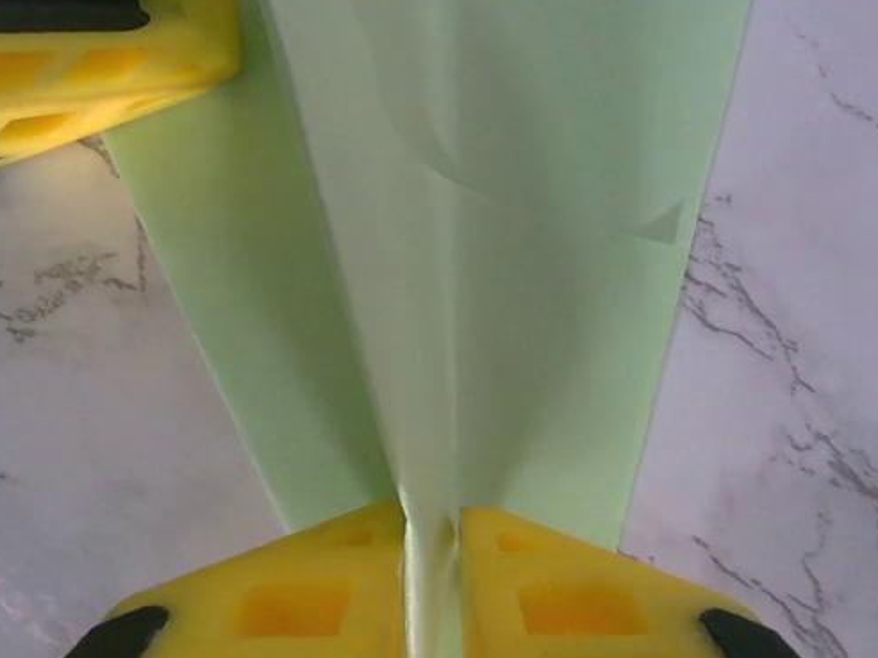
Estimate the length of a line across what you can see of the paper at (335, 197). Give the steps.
Physical size ≈ 8.8 cm
Edges: (113, 143), (678, 281)
Size in the image = √((678 - 113)² + (281 - 143)²) = 582 px
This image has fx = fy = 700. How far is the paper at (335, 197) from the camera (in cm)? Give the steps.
Distance from the camera = focal length · physical size / size in the image = 700 · 8.8 / 582 = 10.6 cm
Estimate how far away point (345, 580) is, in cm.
7.0
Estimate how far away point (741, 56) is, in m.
0.111
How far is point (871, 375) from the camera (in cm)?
10.2
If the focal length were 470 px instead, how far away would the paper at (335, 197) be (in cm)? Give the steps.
Distance from the camera = focal length · physical size / size in the image = 470 · 8.8 / 582 = 7.1 cm
